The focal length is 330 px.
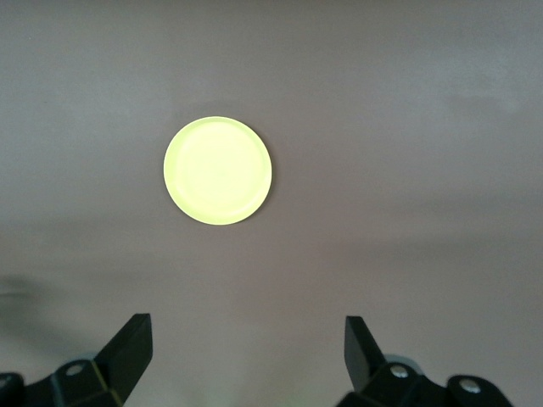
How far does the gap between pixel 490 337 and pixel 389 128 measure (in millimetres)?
448

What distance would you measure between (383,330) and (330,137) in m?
0.379

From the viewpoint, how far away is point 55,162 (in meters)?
0.583

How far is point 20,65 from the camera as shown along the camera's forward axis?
1.815 feet

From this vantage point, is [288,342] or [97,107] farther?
[288,342]

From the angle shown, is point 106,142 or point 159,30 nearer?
point 159,30

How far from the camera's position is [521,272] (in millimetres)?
599

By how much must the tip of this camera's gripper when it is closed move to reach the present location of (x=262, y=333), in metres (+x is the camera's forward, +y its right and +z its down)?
(0.472, -0.011, 0.191)

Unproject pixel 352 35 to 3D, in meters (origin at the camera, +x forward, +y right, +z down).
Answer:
(0.530, 0.128, -0.276)

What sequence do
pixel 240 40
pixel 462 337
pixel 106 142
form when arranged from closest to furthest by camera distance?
pixel 240 40
pixel 106 142
pixel 462 337

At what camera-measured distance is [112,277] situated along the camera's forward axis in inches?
24.52

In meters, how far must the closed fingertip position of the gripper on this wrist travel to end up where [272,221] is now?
0.431

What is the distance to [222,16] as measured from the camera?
53.0cm

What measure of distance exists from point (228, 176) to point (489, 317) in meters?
0.557

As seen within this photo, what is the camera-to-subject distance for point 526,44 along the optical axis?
52.4 centimetres

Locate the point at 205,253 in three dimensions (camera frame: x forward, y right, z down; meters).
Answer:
(0.609, -0.126, 0.090)

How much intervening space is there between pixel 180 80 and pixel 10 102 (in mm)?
302

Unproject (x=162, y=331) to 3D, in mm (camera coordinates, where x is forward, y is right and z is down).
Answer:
(642, -218, 250)

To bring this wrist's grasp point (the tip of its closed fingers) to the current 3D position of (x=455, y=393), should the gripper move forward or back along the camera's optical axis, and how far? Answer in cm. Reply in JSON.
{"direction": "back", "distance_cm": 7.0}

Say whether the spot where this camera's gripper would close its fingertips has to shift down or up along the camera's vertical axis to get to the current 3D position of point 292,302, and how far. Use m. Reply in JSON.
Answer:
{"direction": "down", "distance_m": 0.125}

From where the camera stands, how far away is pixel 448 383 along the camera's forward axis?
0.100 metres

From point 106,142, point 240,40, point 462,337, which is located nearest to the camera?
point 240,40

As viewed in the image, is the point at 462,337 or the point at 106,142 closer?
the point at 106,142

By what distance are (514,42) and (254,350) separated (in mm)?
704

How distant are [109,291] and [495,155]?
74.5 cm

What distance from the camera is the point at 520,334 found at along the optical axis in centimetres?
62.2

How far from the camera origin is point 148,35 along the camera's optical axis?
539mm
